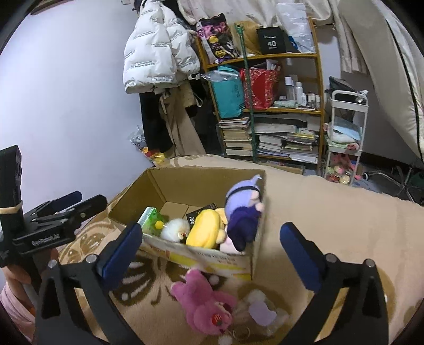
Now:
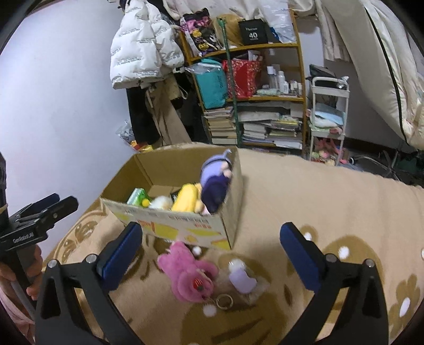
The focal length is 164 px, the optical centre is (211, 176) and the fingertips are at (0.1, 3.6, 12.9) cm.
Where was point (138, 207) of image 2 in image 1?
[152, 234]
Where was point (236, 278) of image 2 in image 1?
[255, 310]
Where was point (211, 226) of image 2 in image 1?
[237, 263]
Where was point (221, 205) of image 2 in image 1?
[252, 244]
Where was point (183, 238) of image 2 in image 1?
[201, 268]
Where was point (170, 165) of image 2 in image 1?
[187, 183]
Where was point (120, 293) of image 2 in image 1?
[128, 315]
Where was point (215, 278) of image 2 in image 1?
[234, 310]
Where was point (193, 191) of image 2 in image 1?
[215, 218]
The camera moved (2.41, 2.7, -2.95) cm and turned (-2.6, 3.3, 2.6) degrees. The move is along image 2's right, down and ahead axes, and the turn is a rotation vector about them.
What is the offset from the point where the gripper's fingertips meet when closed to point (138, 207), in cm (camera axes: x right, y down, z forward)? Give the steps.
Same point in image 1: (152, 234)
Lens distortion: too large to triangulate
Depth ~ 22.1 cm
Right of the camera ~ -10.7 cm
Down from the camera ~ 4.6 cm
Offset = (right, down, depth) - fingertips = (-10.7, 4.6, 22.1) - (0.1, 3.6, 12.9) = (-10.8, 1.0, 9.2) cm
Would closing now pinch that exact spot? no
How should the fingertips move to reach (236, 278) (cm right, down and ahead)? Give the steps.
Same point in image 1: (255, 310)
Lens distortion: too large to triangulate
Depth ~ 20.6 cm
Right of the camera ~ 3.8 cm
Down from the camera ~ 15.1 cm
Offset = (right, down, depth) - fingertips = (3.8, 15.1, 20.6) - (0.1, 3.6, 12.9) = (3.7, 11.5, 7.7) cm
Would closing now pinch that exact spot? no
